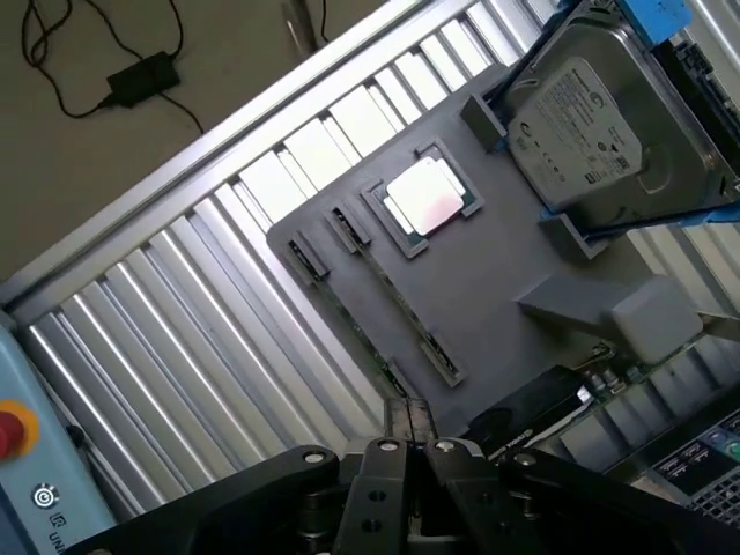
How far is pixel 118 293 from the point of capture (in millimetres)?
333

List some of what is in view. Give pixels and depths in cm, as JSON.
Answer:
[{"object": "grey tray", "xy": [497, 272], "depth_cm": 31.9}]

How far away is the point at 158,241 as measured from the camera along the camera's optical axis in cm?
32.8

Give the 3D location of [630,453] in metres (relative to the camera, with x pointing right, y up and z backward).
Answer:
(0.183, -0.120, -0.315)

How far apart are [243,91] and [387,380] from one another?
106.8cm

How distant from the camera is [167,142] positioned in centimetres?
116.5

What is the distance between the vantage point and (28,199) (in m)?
1.183

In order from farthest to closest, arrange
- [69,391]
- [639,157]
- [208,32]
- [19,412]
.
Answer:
[208,32] > [69,391] > [19,412] > [639,157]

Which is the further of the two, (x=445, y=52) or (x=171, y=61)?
(x=171, y=61)

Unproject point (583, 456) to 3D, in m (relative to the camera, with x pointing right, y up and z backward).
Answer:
(0.159, -0.128, -0.334)

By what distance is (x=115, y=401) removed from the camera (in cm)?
33.2

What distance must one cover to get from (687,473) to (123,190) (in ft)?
4.191

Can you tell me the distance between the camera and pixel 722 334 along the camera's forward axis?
0.229 m

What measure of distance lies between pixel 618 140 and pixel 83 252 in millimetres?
347

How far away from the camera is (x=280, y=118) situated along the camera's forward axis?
1.066 ft

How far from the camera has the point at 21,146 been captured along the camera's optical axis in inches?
46.47

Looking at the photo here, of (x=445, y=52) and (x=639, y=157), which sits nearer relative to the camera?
(x=639, y=157)

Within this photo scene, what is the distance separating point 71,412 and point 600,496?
36.4 cm
